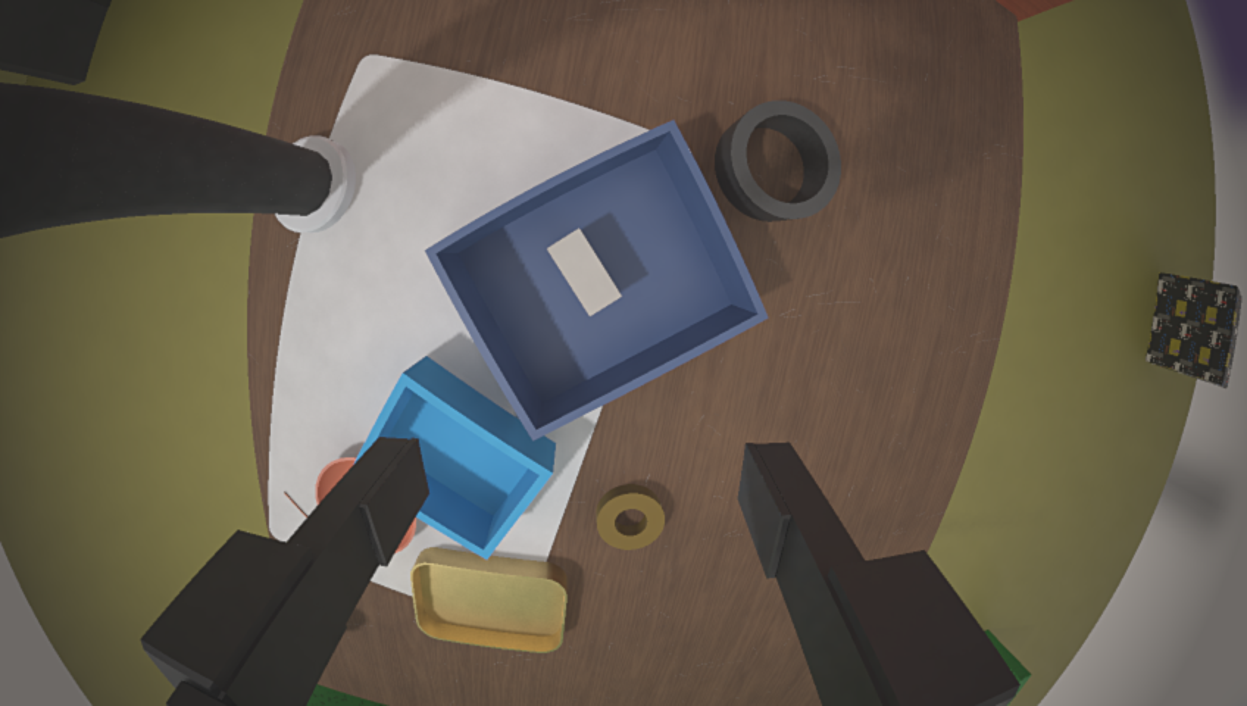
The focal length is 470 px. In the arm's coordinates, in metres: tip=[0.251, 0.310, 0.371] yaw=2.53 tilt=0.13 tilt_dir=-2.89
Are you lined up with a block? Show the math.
Block: at (584, 272)
Where the gripper would land: (579, 315)
Gap right in the picture ~ 0.005 m
Gap up in the picture ~ 0.039 m
Picture right, in the arm's axes = (cos(yaw), sin(yaw)) = (cos(2.53), sin(2.53)) = (-0.819, 0.574)
Picture up, in the arm's axes = (-sin(yaw), cos(yaw)) = (-0.574, -0.819)
Move = gap right * picture right + gap up * picture up = 0.005 * (-0.819, 0.574) + 0.039 * (-0.574, -0.819) = (-0.026, -0.029) m
Goal = tip + move = (0.251, 0.310) + (-0.026, -0.029) = (0.225, 0.281) m
Distance to move = sqrt((-0.026)**2 + (-0.029)**2) = 0.039 m
Lined up (within 0.02 m)? 0.039 >= 0.02, so no
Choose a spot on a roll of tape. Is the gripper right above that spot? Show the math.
Roll of tape: at (635, 531)
Where the gripper would land: (579, 315)
Gap right in the picture ~ 0.051 m
Gap up in the picture ~ -0.214 m
Picture right, in the arm's axes = (cos(yaw), sin(yaw)) = (cos(2.53), sin(2.53)) = (-0.819, 0.574)
Picture up, in the arm's axes = (-sin(yaw), cos(yaw)) = (-0.574, -0.819)
Move = gap right * picture right + gap up * picture up = 0.051 * (-0.819, 0.574) + (-0.214) * (-0.574, -0.819) = (0.081, 0.205) m
Goal = tip + move = (0.251, 0.310) + (0.081, 0.205) = (0.332, 0.515) m
Distance to move = sqrt(0.081**2 + 0.205**2) = 0.220 m
Lined up (within 0.02 m)? 0.220 >= 0.02, so no
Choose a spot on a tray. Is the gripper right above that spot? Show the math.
Tray: at (490, 600)
Where the gripper would land: (579, 315)
Gap right in the picture ~ -0.109 m
Gap up in the picture ~ -0.313 m
Picture right, in the arm's axes = (cos(yaw), sin(yaw)) = (cos(2.53), sin(2.53)) = (-0.819, 0.574)
Picture up, in the arm's axes = (-sin(yaw), cos(yaw)) = (-0.574, -0.819)
Move = gap right * picture right + gap up * picture up = -0.109 * (-0.819, 0.574) + (-0.313) * (-0.574, -0.819) = (0.269, 0.194) m
Goal = tip + move = (0.251, 0.310) + (0.269, 0.194) = (0.520, 0.504) m
Distance to move = sqrt(0.269**2 + 0.194**2) = 0.332 m
Lined up (within 0.02 m)? 0.332 >= 0.02, so no
